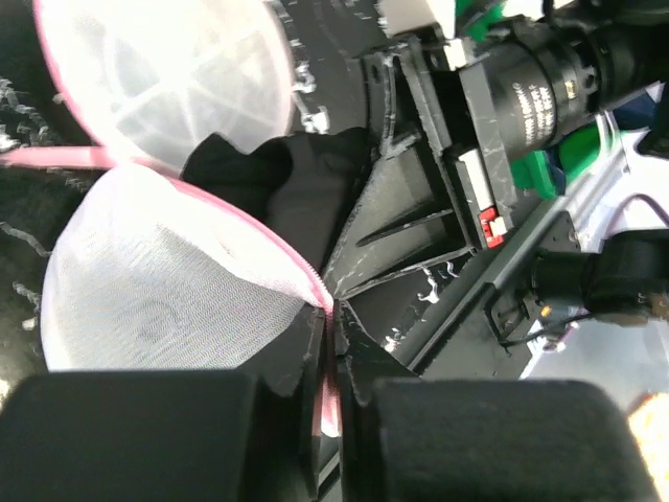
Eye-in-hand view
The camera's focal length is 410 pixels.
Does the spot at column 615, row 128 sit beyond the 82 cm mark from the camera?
No
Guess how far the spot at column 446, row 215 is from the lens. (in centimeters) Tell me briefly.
About 20.0 cm.
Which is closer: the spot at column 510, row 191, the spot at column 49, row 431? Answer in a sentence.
I'd say the spot at column 49, row 431.
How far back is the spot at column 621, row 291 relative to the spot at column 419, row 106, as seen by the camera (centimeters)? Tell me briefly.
Looks like 19.7 cm.
